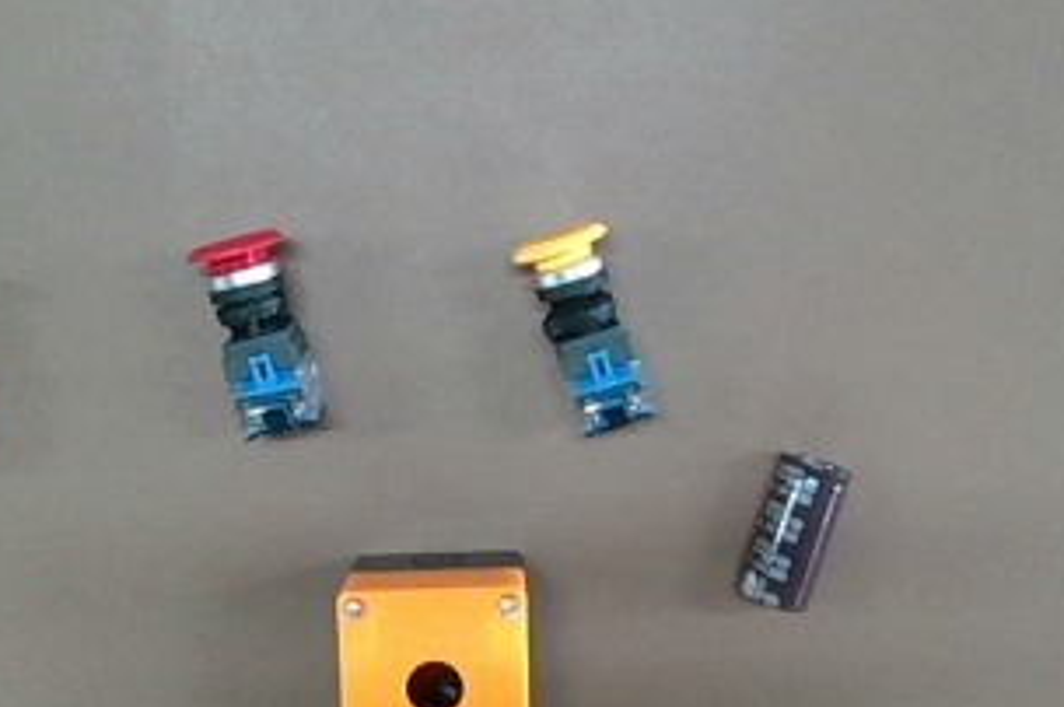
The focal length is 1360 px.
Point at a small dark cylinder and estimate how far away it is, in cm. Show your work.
Position in the image: (792, 530)
Edges: (766, 607), (815, 461)
Size in pixels = √((815 - 766)² + (607 - 461)²) = 154 px
Real size ≈ 6.3 cm
Distance from the camera = focal length · real size / size in pixels = 1360 · 6.3 / 154 = 55.6 cm
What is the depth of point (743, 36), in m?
0.553
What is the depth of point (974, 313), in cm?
56.9
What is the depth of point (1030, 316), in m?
0.570
